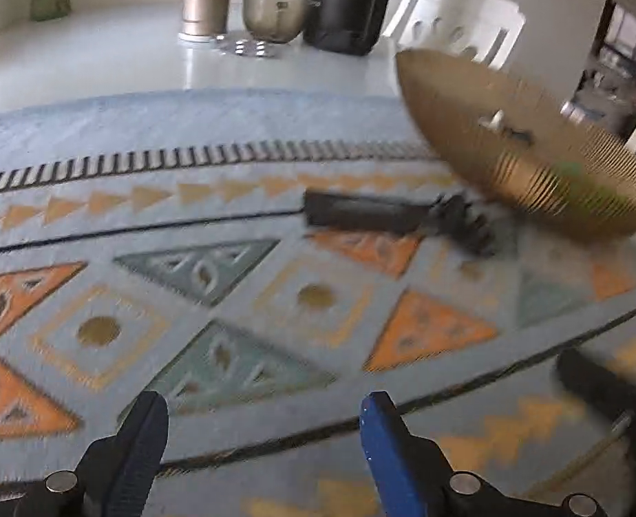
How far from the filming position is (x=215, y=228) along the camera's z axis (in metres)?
0.218

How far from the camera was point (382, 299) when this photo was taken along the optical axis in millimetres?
205

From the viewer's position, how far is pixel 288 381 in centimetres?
15.9

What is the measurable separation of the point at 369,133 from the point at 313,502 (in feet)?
0.987

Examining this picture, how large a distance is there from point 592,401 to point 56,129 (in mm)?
364

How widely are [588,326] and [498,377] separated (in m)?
0.099

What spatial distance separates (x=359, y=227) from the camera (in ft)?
0.782

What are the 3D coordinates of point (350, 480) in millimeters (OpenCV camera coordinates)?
(13, 77, 133)

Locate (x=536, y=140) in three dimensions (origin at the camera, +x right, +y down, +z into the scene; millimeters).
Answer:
(242, -131, 408)

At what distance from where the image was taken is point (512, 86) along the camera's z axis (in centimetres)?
40.7

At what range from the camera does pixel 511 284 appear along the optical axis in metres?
0.239

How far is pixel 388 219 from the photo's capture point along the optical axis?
0.239 meters

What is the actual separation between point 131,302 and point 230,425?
71 millimetres

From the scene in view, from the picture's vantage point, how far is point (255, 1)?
1.680ft

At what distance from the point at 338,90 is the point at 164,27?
349 mm

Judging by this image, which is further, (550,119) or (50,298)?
(550,119)

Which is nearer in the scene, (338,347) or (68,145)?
(338,347)

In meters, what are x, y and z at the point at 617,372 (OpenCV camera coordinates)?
(0.100, 0.034, 0.110)

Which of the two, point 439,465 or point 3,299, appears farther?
point 3,299

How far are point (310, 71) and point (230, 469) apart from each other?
17.90 inches

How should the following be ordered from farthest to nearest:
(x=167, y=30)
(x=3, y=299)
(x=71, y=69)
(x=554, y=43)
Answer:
(x=554, y=43), (x=167, y=30), (x=71, y=69), (x=3, y=299)

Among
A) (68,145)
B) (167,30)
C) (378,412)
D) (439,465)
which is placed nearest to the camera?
(439,465)

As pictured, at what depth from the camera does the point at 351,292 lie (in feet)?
0.666
